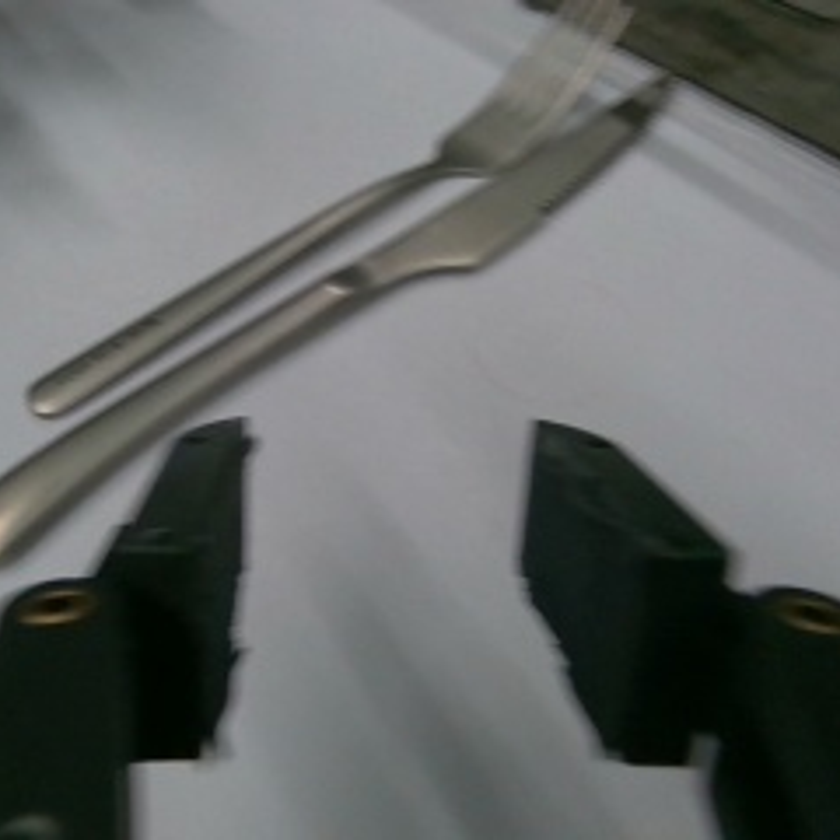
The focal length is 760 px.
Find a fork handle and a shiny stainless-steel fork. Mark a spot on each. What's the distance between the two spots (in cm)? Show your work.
Fork handle: pixel (96, 369), depth ~ 19.1 cm
Shiny stainless-steel fork: pixel (516, 117), depth ~ 22.2 cm
Difference in the image plane ~ 13.7 cm
Depth difference = 22.2 - 19.1 = 3.1 cm
Total distance = sqrt(difference in the image plane**2 + depth difference**2) = sqrt(13.7**2 + 3.1**2) = 14.0 cm
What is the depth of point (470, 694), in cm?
13.6
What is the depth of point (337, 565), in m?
0.154
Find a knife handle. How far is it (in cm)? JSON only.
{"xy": [29, 498], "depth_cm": 17.2}
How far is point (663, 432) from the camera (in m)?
0.161
